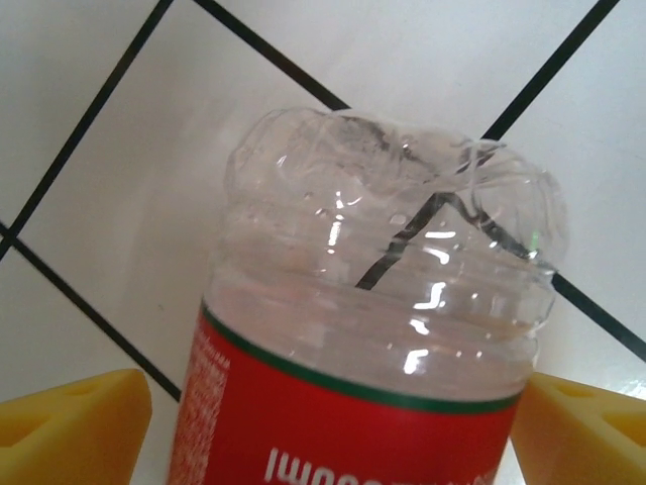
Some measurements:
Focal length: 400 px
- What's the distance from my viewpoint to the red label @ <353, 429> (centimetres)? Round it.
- About 5 cm.
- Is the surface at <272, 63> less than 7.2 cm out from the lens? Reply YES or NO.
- NO
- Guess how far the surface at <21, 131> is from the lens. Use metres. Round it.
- Estimated at 0.13 m.
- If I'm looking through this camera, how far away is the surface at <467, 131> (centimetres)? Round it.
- Maybe 11 cm.
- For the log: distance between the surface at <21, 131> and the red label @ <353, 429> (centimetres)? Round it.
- Approximately 14 cm.
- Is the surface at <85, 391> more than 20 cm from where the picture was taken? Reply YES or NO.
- NO
